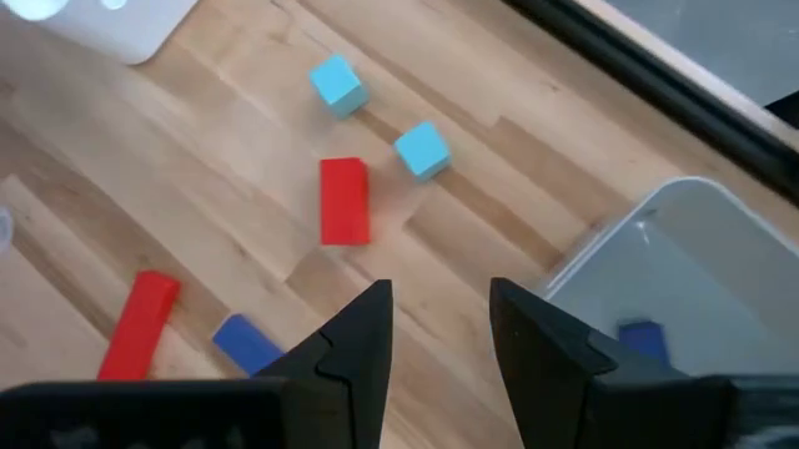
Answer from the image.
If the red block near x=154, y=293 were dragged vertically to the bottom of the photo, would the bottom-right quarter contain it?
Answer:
no
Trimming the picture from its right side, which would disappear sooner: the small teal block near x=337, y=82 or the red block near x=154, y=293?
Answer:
the small teal block
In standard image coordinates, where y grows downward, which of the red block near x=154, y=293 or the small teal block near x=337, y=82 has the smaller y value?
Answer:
the small teal block
